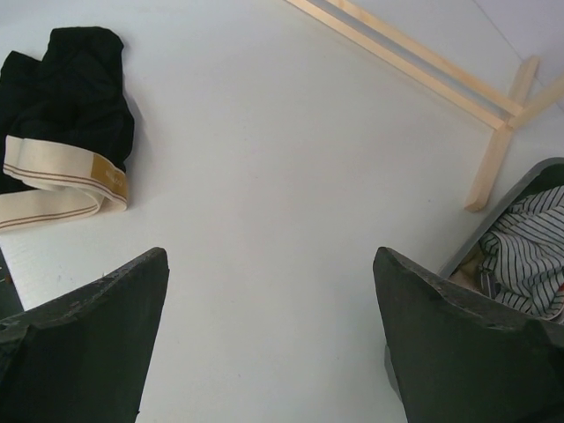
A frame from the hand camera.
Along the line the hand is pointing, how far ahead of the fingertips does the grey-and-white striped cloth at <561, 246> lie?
11.5 cm from the fingertips.
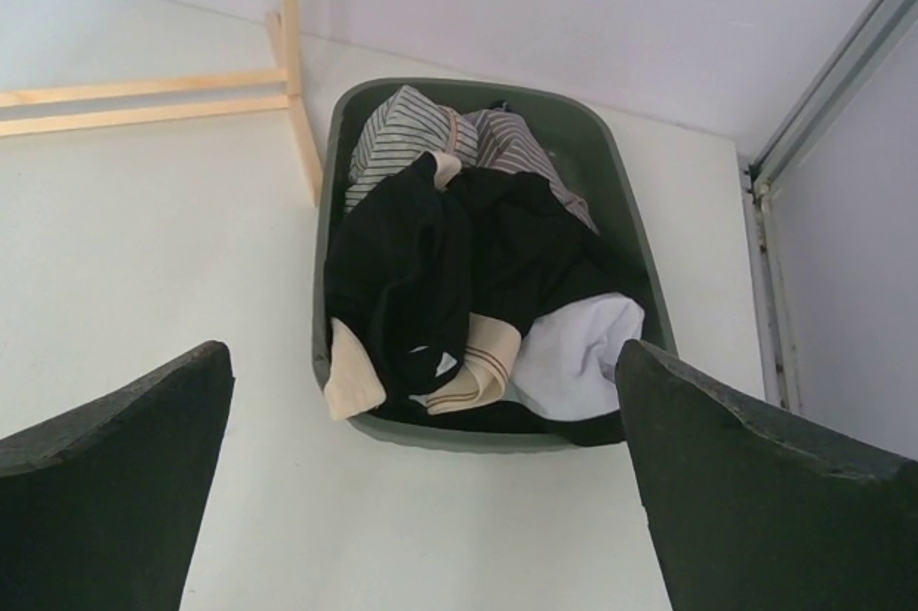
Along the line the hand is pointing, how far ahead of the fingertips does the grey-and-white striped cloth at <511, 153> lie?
30.9 cm from the fingertips.
